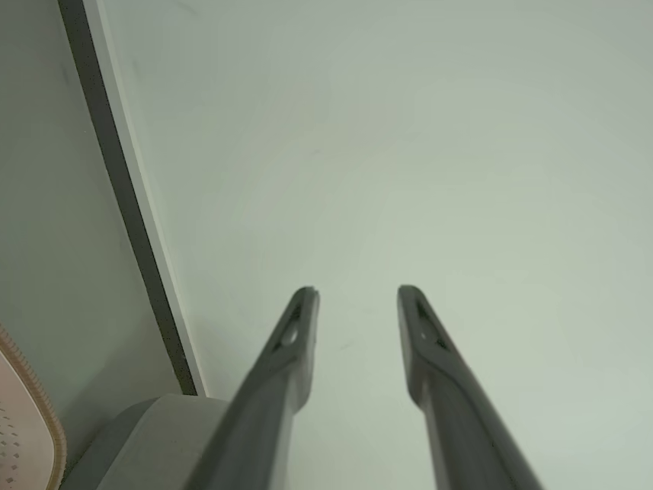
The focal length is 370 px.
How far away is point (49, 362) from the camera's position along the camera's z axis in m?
0.577

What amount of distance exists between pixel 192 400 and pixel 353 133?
0.566 metres

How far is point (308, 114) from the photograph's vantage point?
0.594m

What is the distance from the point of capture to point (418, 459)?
3.210 feet

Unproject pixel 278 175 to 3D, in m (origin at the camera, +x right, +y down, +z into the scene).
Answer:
(-0.080, -0.118, 0.649)

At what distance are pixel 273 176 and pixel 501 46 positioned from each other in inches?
15.59

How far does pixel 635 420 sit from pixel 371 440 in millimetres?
657

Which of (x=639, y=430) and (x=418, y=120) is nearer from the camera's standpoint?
(x=418, y=120)

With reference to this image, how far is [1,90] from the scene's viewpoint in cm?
49.5

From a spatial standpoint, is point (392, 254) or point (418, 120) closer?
point (418, 120)

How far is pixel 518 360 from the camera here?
769mm

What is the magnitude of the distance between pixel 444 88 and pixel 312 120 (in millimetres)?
205

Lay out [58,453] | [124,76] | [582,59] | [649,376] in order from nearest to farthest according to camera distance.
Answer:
1. [58,453]
2. [582,59]
3. [124,76]
4. [649,376]

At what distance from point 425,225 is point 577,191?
9.91 inches

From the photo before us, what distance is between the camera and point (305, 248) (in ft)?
2.332

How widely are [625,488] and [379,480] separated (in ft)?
2.328

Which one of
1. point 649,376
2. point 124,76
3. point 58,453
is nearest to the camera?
point 58,453

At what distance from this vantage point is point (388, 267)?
2.314 ft

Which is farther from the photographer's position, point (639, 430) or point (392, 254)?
point (639, 430)

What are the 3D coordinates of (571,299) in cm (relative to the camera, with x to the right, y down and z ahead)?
(47.5, 10.4, 67.9)

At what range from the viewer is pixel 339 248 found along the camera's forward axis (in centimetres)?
70.0

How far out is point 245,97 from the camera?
59.5cm

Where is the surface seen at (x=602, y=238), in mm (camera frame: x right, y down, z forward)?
(485, -12, 616)
